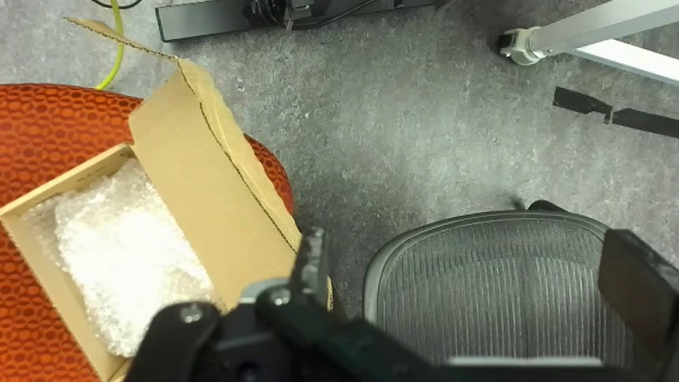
**Is the surface at (31, 2) out past 80 centimeters from the camera? Answer yes or no.**
yes

**Is the surface at (51, 68) out past 50 centimeters from the camera? Answer yes or no.**
yes

**Is the surface at (293, 126) out past 200 centimeters from the camera? Answer yes or no.**
no

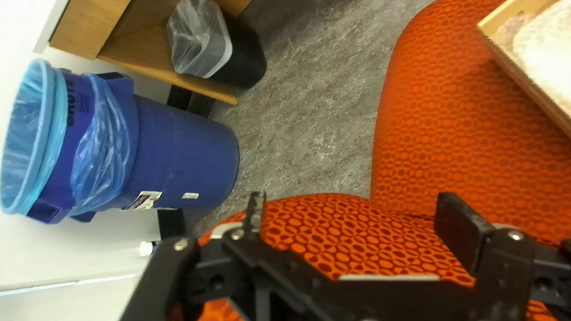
**Is the chair at (428, 146) out past 100 centimeters from the camera? Answer yes or no.**
no

**Is the box at (523, 78) out past 90 centimeters from the camera? Answer yes or no.**
no

**Is the surface at (538, 90) out past 30 centimeters from the camera? Answer yes or no.**
yes

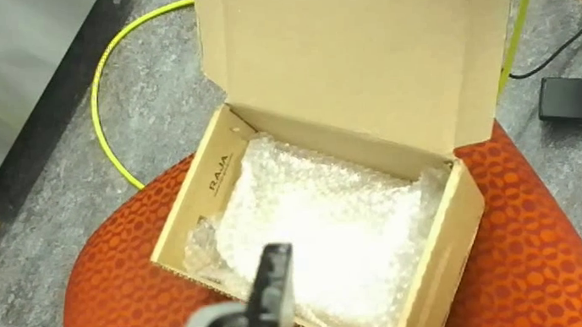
**Is the box at (446, 263) out past 30 centimeters from the camera? Answer yes or no.**
yes

**Is the surface at (74, 183) out past 100 centimeters from the camera? Answer yes or no.**
yes

**Is the surface at (144, 237) out past 100 centimeters from the camera? Answer yes or no.**
no

